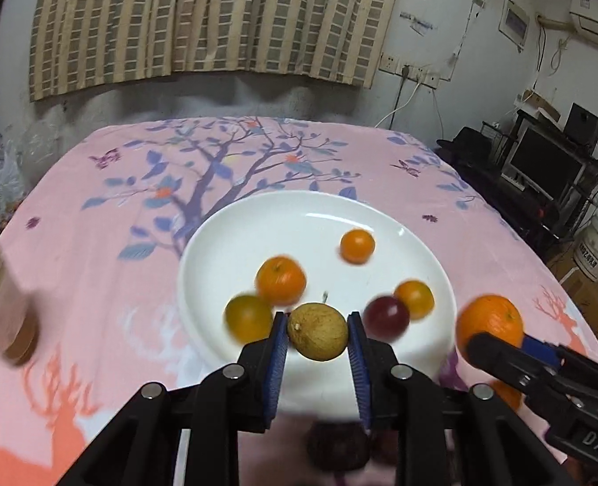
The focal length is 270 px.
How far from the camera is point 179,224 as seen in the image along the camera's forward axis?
30.0 centimetres

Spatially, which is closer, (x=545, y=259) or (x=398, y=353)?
(x=398, y=353)

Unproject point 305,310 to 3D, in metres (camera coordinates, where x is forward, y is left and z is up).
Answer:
(0.120, -0.003, -0.031)

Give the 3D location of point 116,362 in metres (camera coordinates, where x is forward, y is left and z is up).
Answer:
(0.166, 0.148, -0.093)

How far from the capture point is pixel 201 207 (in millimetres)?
329

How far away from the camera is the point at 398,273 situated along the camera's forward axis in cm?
28.5

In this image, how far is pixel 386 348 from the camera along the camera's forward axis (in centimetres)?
9.1

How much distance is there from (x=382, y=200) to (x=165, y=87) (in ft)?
3.131

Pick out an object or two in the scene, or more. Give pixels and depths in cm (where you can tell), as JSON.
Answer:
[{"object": "monitor shelf", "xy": [550, 171]}, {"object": "white oval plate", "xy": [232, 246], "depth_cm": 27.3}, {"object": "small yellow-brown fruit", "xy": [318, 331], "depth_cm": 10.8}, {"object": "pink deer-print tablecloth", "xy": [99, 237], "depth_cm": 25.9}]

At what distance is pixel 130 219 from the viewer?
0.293 meters

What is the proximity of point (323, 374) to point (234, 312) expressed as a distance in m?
0.082

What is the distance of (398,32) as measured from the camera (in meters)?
0.863

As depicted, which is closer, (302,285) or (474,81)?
(302,285)

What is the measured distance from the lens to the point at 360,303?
0.251 metres

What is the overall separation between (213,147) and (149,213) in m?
0.210

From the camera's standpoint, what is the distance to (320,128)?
0.640m

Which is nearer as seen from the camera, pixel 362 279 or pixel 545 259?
pixel 362 279

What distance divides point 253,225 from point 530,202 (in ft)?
3.902
